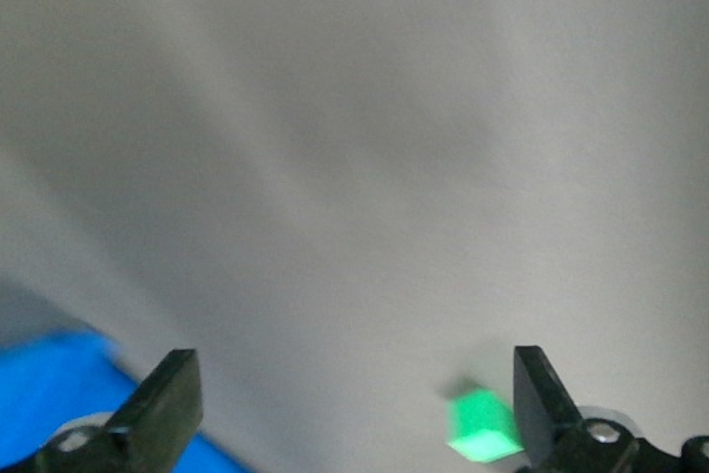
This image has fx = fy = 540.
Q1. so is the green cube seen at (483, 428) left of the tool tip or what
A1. no

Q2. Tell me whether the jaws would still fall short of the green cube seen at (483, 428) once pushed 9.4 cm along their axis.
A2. yes

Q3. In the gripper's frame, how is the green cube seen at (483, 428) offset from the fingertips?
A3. right: 7.6 cm; down: 13.8 cm; forward: 21.5 cm

